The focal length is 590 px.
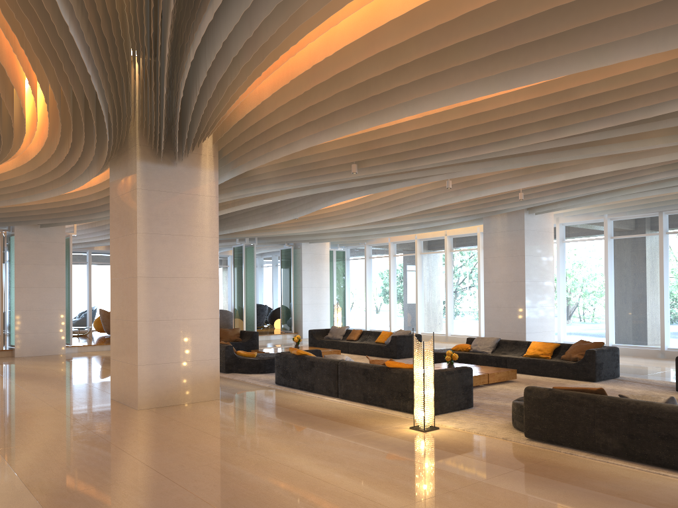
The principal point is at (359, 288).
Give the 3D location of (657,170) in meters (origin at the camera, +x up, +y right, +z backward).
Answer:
(1.95, 4.96, -9.79)

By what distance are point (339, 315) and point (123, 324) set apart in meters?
9.82

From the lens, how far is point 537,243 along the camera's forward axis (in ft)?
47.5

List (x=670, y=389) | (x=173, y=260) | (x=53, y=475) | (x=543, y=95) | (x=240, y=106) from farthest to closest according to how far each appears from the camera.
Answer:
(x=670, y=389)
(x=173, y=260)
(x=240, y=106)
(x=543, y=95)
(x=53, y=475)

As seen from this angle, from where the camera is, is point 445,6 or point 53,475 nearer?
point 445,6

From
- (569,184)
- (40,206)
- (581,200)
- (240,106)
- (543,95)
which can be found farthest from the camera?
(40,206)

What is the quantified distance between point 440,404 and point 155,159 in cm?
529

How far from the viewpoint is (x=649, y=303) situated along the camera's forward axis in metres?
14.5

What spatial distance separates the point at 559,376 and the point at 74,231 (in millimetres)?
13893

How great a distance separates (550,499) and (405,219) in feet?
39.0

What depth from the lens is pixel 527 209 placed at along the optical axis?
557 inches

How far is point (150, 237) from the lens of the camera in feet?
27.6

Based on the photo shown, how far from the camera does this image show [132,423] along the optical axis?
739 centimetres

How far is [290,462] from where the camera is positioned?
18.4ft

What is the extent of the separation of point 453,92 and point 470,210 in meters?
8.31

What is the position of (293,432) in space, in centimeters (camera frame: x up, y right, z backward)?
(-168, -76, -681)

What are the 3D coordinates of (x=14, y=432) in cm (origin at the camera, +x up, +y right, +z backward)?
(-172, -407, -695)

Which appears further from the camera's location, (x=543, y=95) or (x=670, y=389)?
(x=670, y=389)

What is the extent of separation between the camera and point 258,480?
5073mm

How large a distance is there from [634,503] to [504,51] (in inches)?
154

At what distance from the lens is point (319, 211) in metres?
16.3

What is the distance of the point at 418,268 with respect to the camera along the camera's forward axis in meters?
20.4

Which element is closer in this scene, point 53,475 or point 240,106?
point 53,475
